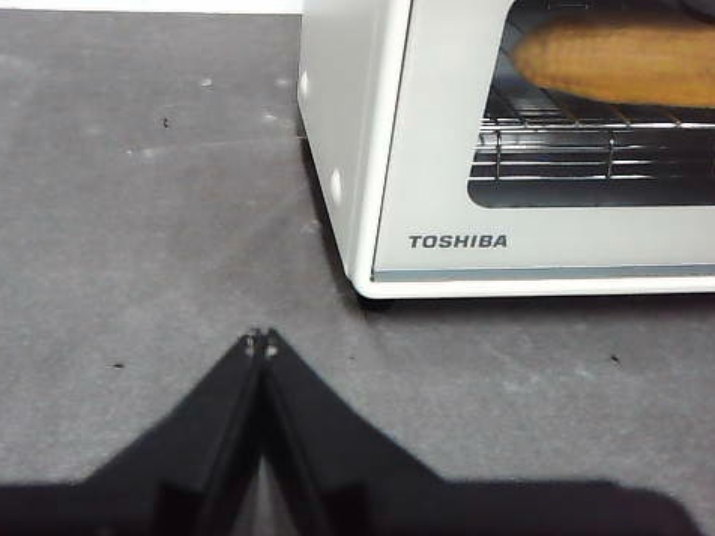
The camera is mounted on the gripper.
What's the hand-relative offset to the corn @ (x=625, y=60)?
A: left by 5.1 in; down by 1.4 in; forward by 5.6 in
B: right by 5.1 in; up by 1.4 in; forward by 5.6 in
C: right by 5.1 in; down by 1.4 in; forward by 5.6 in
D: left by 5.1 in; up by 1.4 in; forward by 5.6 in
B: right by 5.1 in; up by 1.4 in; forward by 5.6 in
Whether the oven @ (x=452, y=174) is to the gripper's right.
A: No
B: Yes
B: Yes
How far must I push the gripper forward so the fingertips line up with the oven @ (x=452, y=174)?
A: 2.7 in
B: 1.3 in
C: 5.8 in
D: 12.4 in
C: 5.8 in
